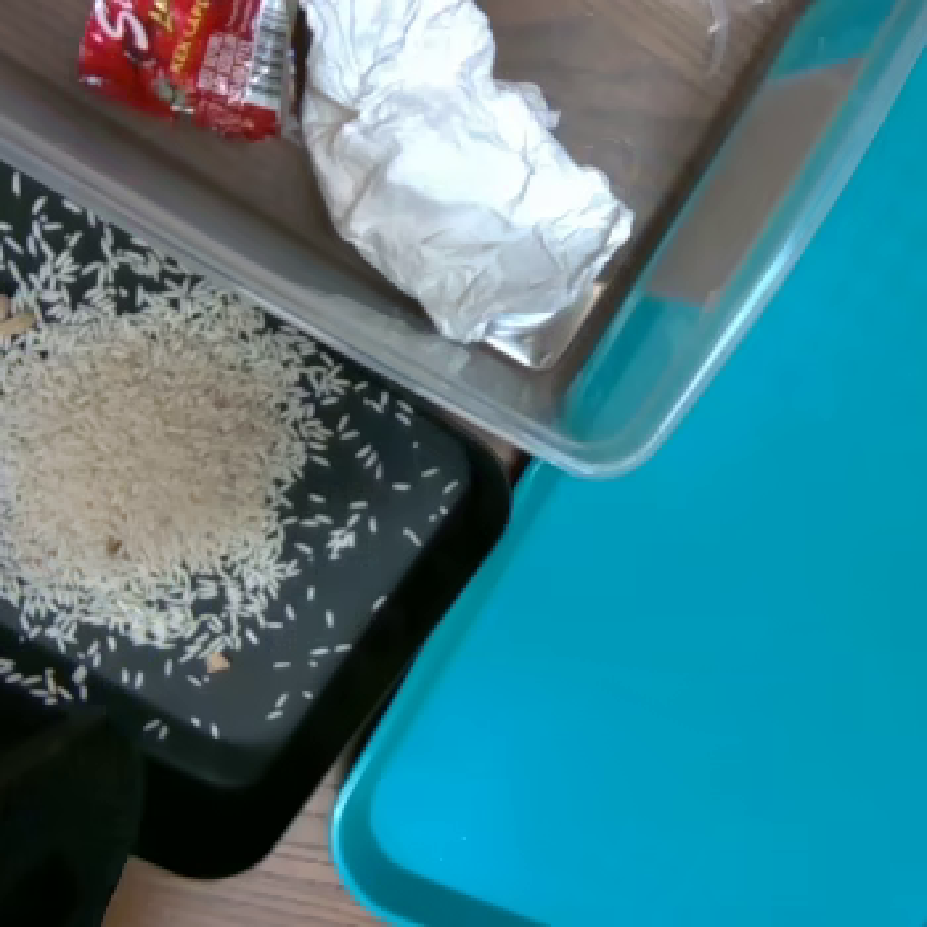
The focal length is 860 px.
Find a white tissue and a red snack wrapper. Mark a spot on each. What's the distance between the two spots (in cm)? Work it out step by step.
White tissue: at (464, 202), depth: about 25.4 cm
Red snack wrapper: at (189, 30), depth: about 25.6 cm
Offset in the image plane: about 9.9 cm
Depth offset = 25.6 - 25.4 = 0.2 cm
Straight-line distance = sqrt(offset in the image plane^2 + depth offset^2) = sqrt(9.9^2 + 0.2^2) = 9.9 cm
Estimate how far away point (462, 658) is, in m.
0.337
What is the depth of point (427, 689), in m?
0.338
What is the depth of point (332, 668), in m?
0.330
